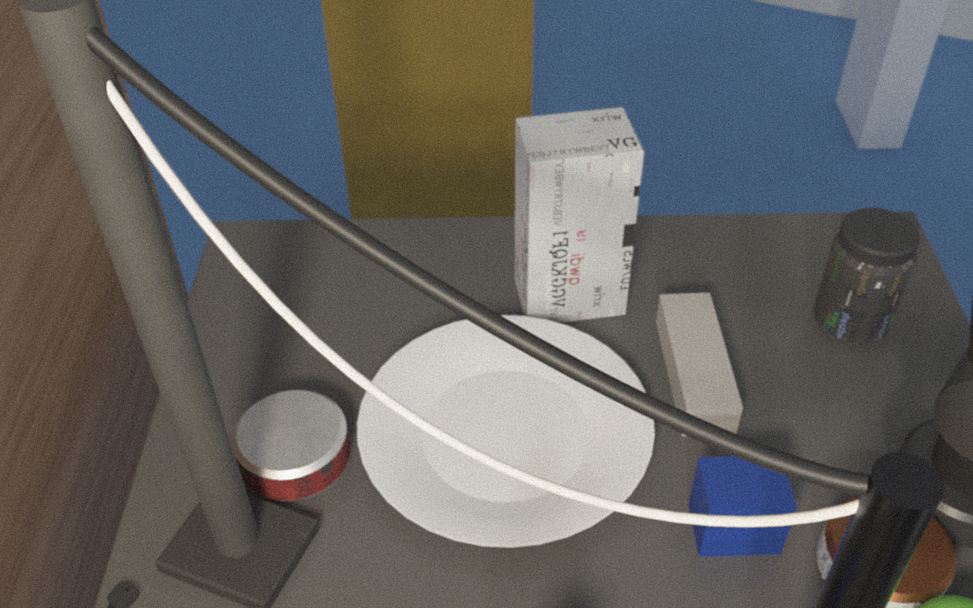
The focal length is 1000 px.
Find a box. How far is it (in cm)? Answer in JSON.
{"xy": [575, 213], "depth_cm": 79.3}
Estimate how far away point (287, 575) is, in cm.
69.4
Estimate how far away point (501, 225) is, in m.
0.974
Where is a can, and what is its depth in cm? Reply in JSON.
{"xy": [291, 444], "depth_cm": 74.0}
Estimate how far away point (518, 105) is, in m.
1.870
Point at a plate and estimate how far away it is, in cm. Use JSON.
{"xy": [505, 427], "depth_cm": 78.8}
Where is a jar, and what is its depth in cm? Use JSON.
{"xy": [866, 274], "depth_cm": 79.6}
